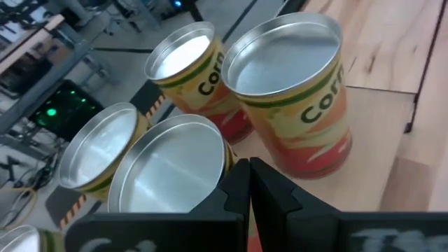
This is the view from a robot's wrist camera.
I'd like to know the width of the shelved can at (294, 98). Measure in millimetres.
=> 61 millimetres
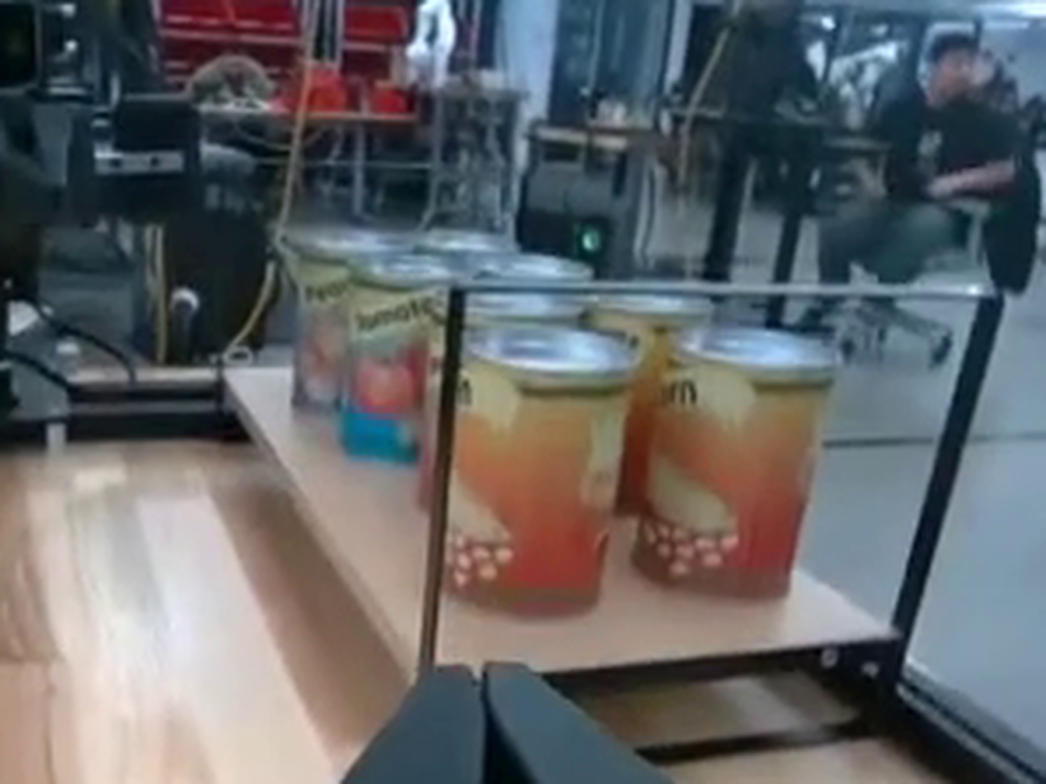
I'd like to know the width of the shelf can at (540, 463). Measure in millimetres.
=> 61 millimetres
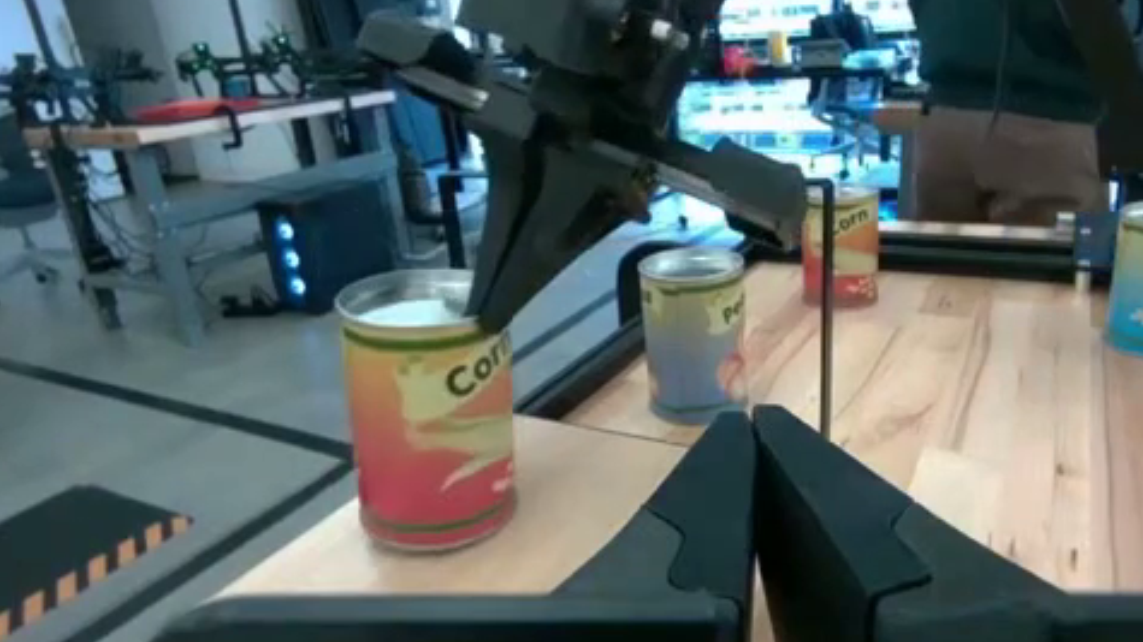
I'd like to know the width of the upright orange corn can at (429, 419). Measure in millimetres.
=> 67 millimetres
